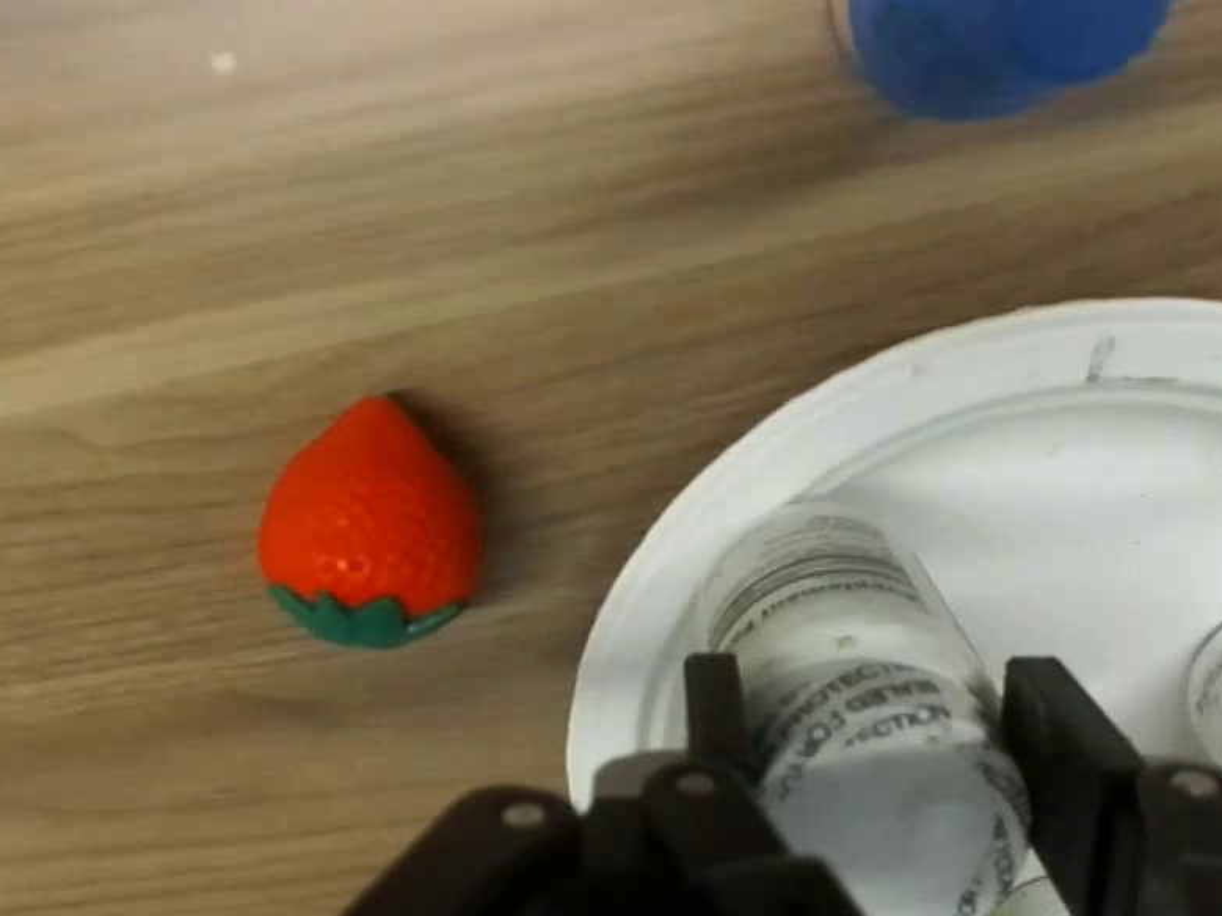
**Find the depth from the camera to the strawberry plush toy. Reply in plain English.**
The depth of the strawberry plush toy is 0.212 metres.

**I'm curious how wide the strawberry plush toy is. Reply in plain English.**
Side to side, the width of the strawberry plush toy is about 0.043 metres.

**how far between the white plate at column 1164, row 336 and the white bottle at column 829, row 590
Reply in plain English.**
Taking depth into account, the white plate and the white bottle are 0.080 metres apart.

